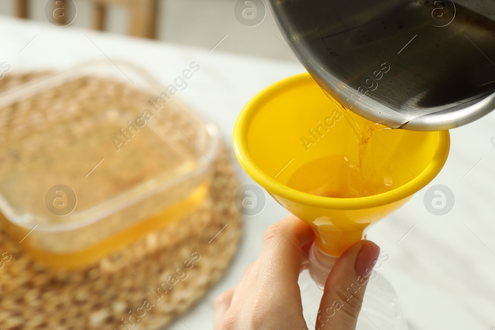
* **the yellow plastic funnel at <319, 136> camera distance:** 18.9 inches.
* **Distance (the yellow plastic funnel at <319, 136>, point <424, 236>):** 5.0 inches.
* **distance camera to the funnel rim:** 16.1 inches.
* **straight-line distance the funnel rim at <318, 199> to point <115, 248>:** 7.7 inches.
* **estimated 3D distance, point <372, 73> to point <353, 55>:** 0.5 inches.
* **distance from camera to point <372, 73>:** 18.0 inches.
